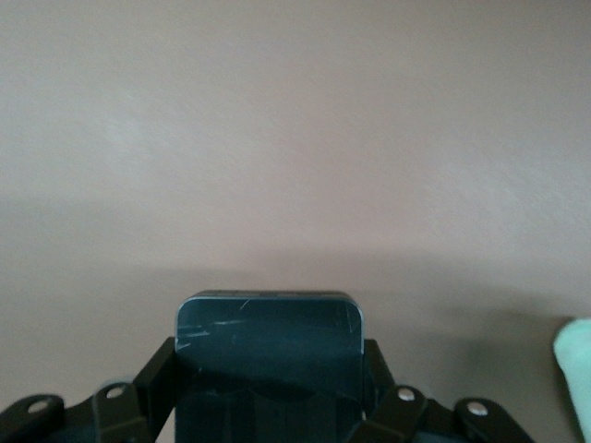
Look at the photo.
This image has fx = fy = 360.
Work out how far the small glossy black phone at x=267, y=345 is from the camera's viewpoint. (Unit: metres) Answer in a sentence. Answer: Relative to the camera, the small glossy black phone at x=267, y=345 sits at a depth of 0.14 metres.
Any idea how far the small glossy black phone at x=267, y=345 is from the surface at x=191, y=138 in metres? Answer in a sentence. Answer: The real-world distance between the small glossy black phone at x=267, y=345 and the surface at x=191, y=138 is approximately 0.14 metres.
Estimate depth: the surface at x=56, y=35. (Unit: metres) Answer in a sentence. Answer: By my estimate, the surface at x=56, y=35 is 0.22 metres from the camera.
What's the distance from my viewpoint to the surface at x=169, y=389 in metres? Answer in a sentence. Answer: By my estimate, the surface at x=169, y=389 is 0.14 metres from the camera.
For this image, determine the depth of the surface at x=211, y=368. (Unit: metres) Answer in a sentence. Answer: The z-distance from the camera to the surface at x=211, y=368 is 0.14 metres.
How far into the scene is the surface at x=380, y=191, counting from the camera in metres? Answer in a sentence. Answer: From the viewpoint of this photo, the surface at x=380, y=191 is 0.23 metres away.
